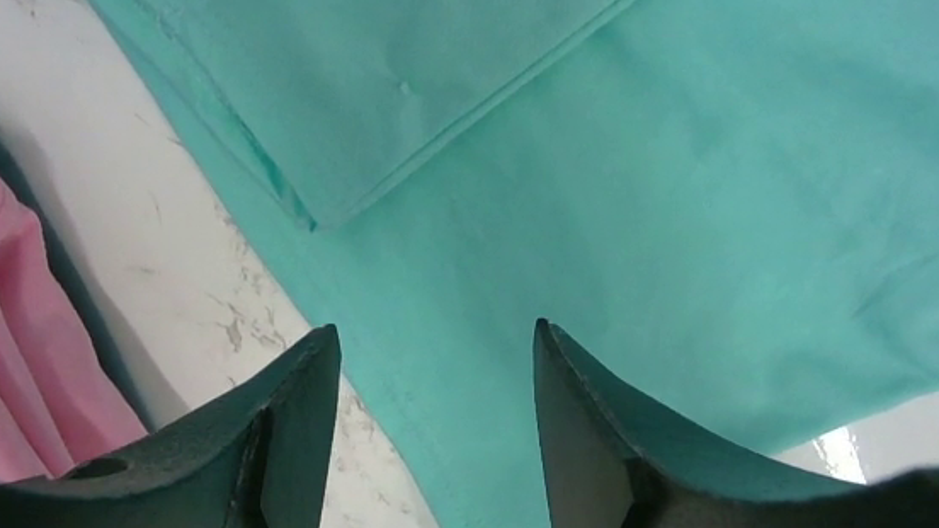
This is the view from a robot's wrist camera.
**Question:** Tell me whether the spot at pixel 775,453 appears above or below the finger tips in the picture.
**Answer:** below

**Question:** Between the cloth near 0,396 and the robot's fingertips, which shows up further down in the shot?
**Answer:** the cloth near 0,396

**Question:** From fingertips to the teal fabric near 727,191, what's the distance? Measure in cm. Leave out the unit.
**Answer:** 14

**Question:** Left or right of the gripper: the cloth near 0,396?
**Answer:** left

